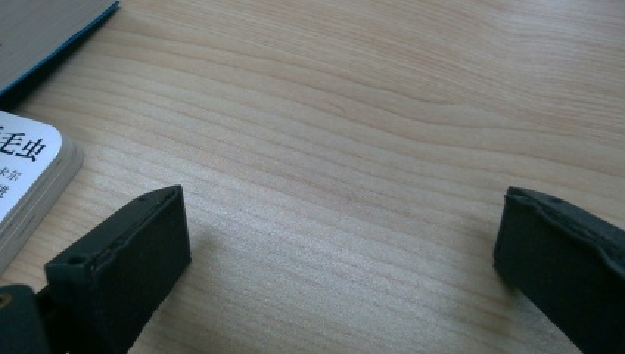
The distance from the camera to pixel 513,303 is 9 cm.
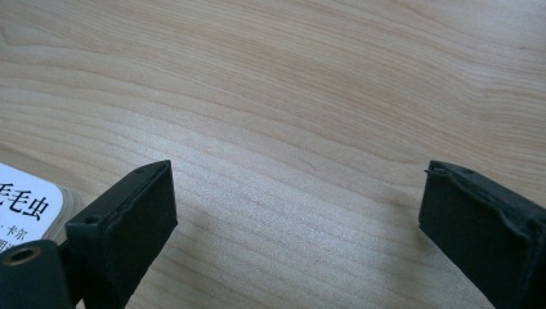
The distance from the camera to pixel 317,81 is 13 cm.
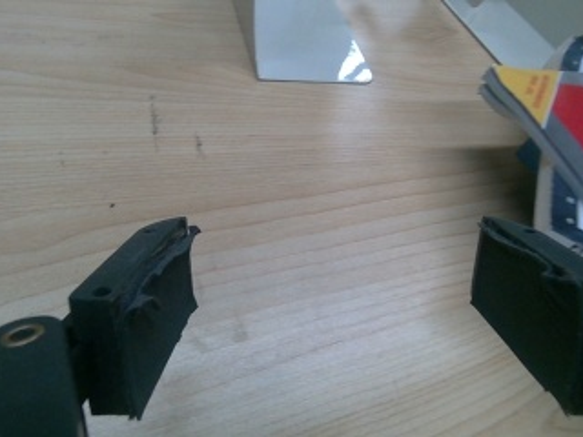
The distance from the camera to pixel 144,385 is 7 cm.
